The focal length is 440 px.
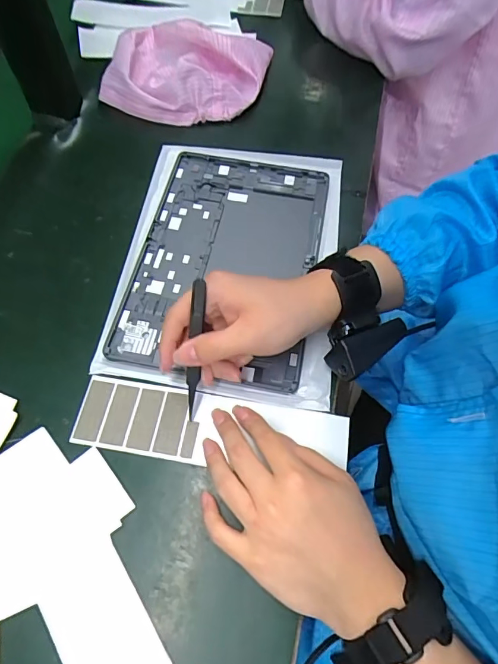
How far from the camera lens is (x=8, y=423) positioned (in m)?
0.342

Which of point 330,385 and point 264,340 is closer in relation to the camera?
point 264,340

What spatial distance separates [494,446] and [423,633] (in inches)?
4.60

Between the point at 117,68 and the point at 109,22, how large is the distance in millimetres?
179

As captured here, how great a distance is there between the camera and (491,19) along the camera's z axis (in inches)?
20.09

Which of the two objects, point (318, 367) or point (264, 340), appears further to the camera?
point (318, 367)

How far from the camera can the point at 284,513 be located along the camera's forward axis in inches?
10.99

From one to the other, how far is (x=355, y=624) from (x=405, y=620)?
30 millimetres

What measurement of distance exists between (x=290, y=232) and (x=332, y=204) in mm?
58

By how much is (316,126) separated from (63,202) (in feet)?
1.132

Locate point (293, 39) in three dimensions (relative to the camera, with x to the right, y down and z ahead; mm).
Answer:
(66, -432, 642)

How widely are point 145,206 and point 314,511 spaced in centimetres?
34.5

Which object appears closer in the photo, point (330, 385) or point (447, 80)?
point (330, 385)

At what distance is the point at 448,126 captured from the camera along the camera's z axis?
63.0cm

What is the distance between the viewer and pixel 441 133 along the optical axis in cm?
63.6

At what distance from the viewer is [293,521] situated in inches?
10.88

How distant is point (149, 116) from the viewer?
20.30 inches

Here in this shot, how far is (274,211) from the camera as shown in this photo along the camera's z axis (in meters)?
0.469

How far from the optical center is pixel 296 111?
0.564 meters

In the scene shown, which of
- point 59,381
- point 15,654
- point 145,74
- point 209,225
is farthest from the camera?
point 145,74

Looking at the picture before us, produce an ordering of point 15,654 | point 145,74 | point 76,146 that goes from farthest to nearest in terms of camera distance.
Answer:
point 145,74 → point 76,146 → point 15,654

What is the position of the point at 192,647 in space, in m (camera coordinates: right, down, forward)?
(-0.037, 0.206, 0.284)

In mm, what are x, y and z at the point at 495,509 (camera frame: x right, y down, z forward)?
(140, 101, 246)
